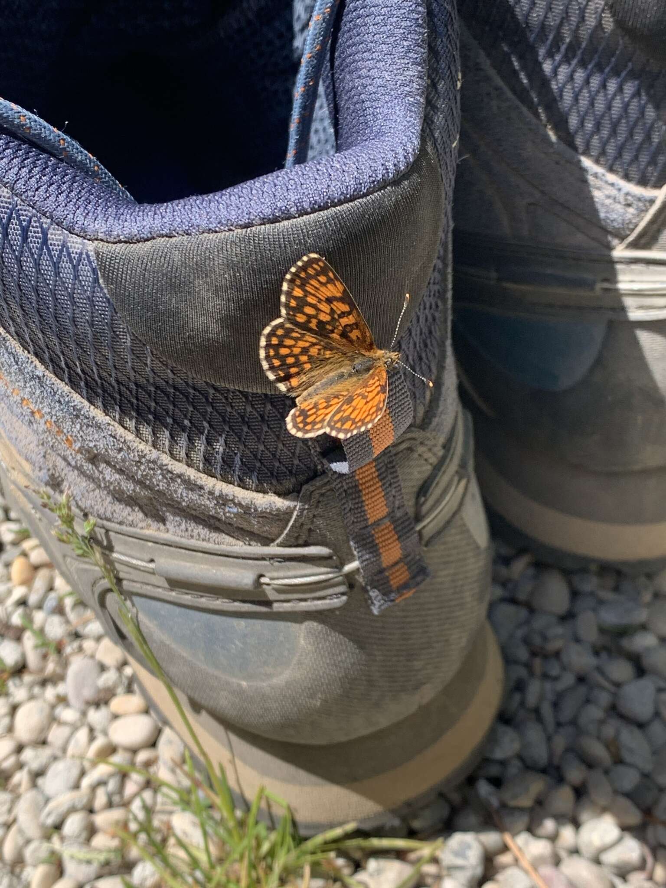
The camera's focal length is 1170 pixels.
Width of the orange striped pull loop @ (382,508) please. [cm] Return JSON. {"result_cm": 1.4}
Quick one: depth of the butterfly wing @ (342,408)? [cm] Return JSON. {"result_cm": 22.7}
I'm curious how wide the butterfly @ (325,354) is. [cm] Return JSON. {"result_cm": 3.5}
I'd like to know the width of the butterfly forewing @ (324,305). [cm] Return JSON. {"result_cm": 1.1}
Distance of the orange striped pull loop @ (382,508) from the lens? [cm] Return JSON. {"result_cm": 25.5}
